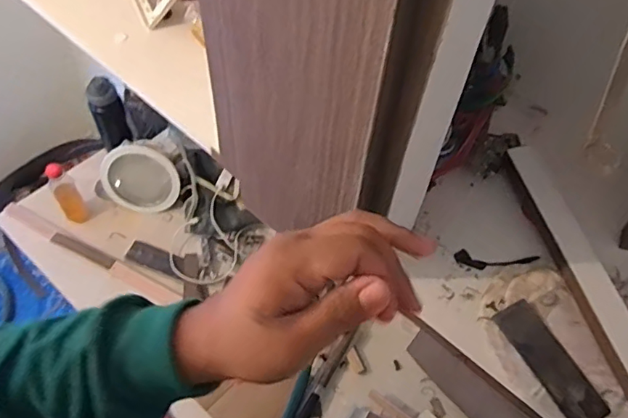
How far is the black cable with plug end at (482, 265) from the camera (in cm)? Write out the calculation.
Endpoints: (454, 253), (538, 260)
True size: about 9.3 cm
Size in the image = sqrt((538 - 454)^2 + (260 - 253)^2) = 84 px
Focal length: about 530 px
Distance from the camera = focal length * true size / size in the image = 530 * 9.3 / 84 = 58.7 cm
